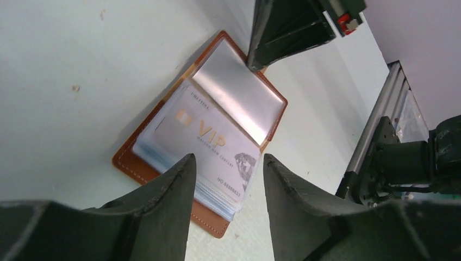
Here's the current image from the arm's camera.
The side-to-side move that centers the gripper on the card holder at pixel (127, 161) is 6.8 centimetres left.
